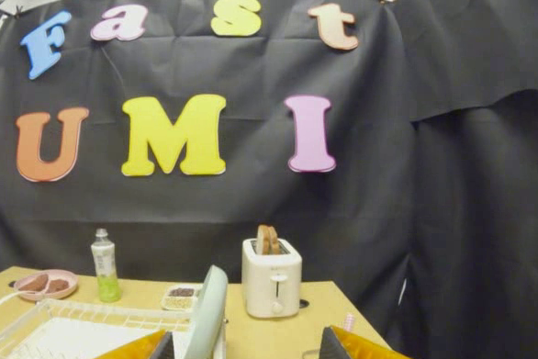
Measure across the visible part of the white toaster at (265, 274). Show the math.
Actual size: about 13.2 cm
Edge pixels: (241, 274), (301, 274)
Size in the image = 301 - 241 = 60 px
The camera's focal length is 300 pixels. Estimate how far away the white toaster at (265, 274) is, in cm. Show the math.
Distance from the camera = focal length * actual size / size in the image = 300 * 13.2 / 60 = 66.0 cm
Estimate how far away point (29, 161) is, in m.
0.837
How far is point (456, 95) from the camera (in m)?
0.644
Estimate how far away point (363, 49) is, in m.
0.911
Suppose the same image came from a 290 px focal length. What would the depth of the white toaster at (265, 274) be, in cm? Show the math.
Distance from the camera = focal length * actual size / size in the image = 290 * 13.2 / 60 = 63.8 cm
